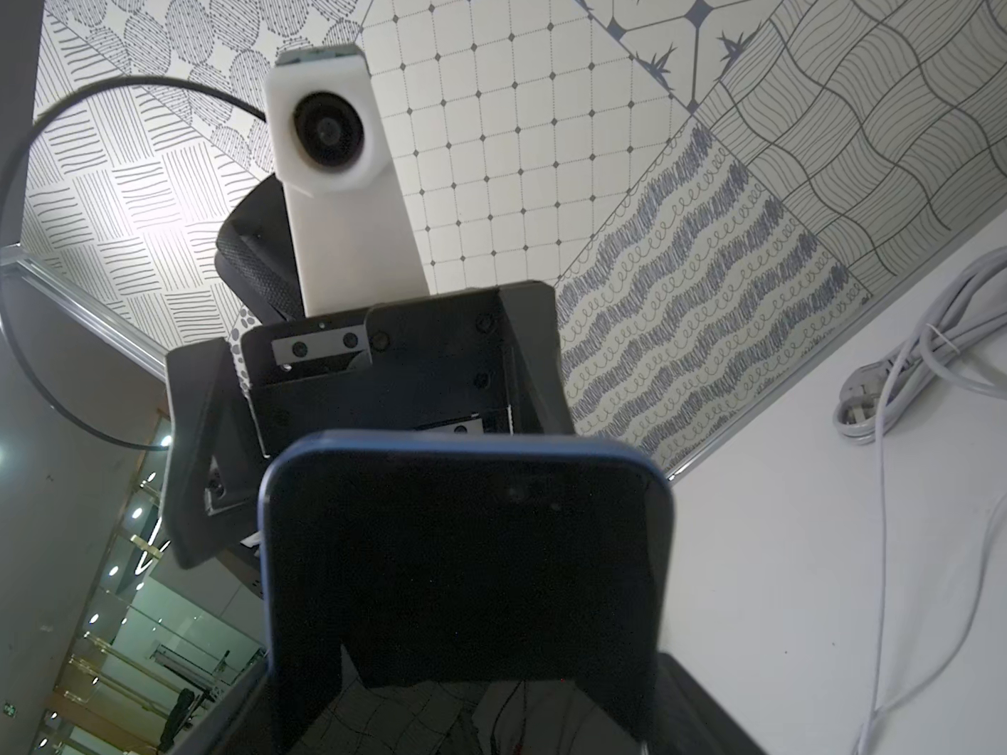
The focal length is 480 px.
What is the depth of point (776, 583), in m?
0.41
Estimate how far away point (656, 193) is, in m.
0.55
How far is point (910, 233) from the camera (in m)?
0.53
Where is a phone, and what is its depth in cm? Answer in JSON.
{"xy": [466, 561], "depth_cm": 8.2}
